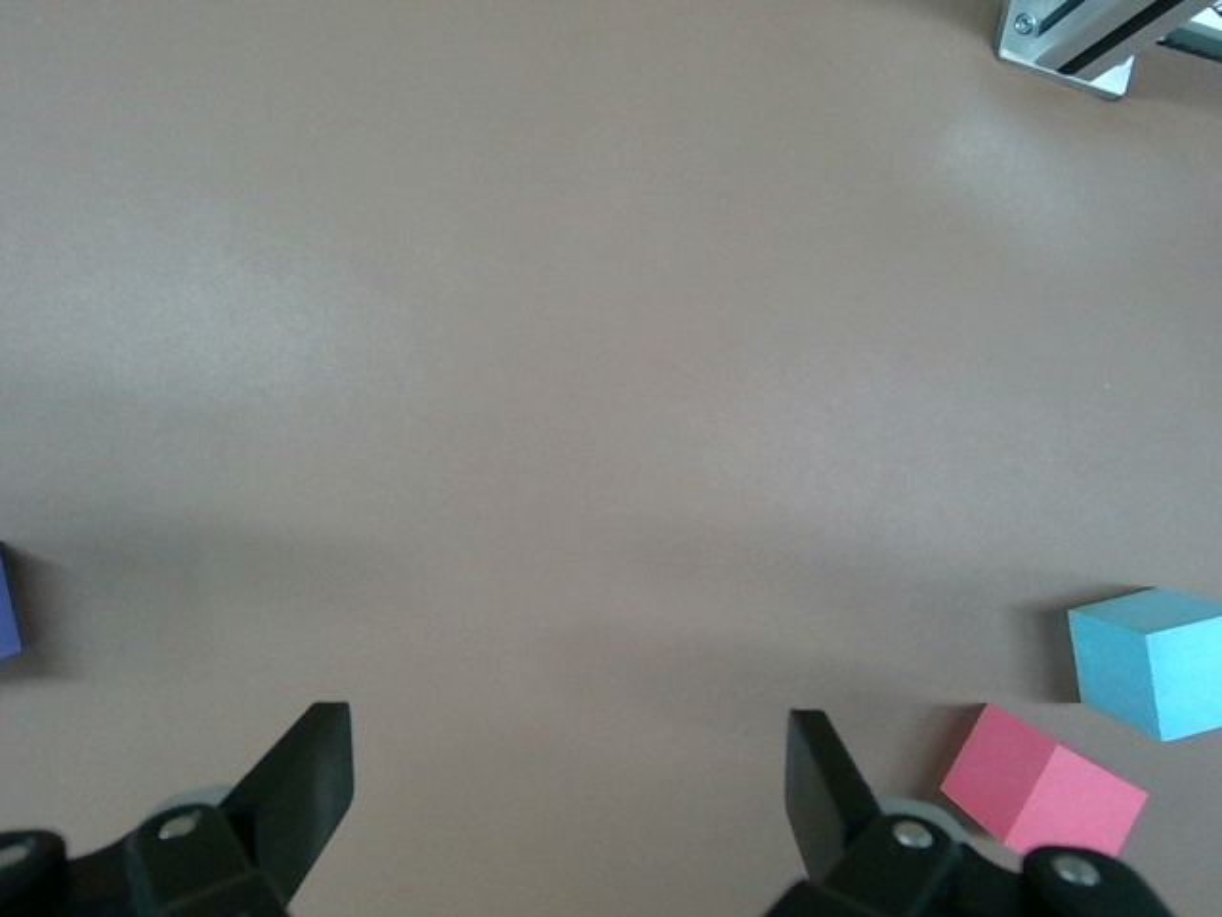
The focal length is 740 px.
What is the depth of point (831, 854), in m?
0.118
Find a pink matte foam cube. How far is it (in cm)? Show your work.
Position in the image: (1033, 791)
Edges: (1012, 847), (1069, 749)
Apparent size = sqrt((1069 - 1012)^2 + (847 - 749)^2) = 113 px
True size ≈ 5.8 cm
Distance = focal length * true size / apparent size = 740 * 5.8 / 113 = 38.0 cm
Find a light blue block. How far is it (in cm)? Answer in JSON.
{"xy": [1148, 648], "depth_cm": 38.1}
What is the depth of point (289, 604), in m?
0.389
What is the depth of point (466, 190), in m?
0.390
